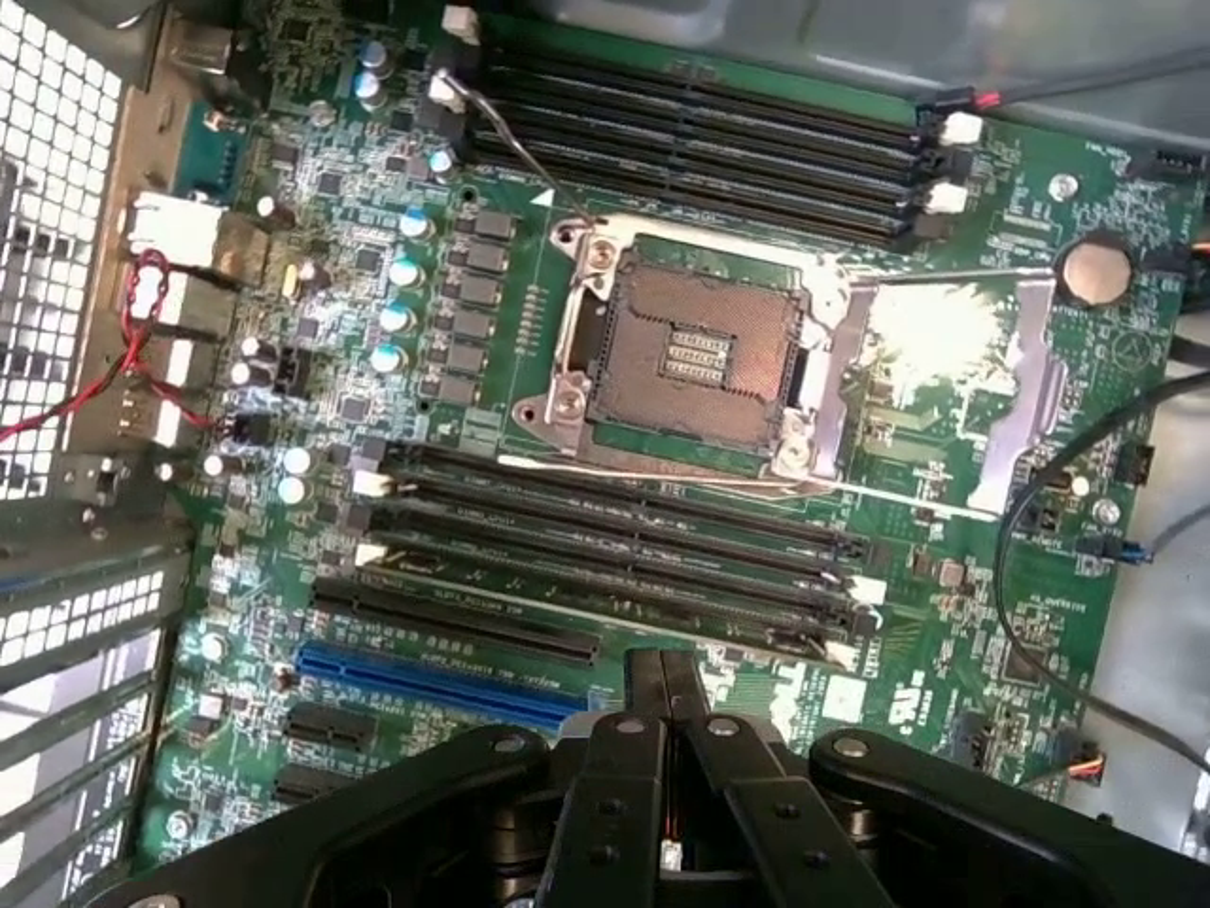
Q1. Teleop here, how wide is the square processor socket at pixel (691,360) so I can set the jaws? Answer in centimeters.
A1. 5.6 cm

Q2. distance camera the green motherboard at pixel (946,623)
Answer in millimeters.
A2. 230 mm

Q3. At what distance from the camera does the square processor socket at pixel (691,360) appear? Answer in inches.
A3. 9.0 in

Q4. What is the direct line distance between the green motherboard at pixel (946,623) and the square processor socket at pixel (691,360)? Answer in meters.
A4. 0.114 m

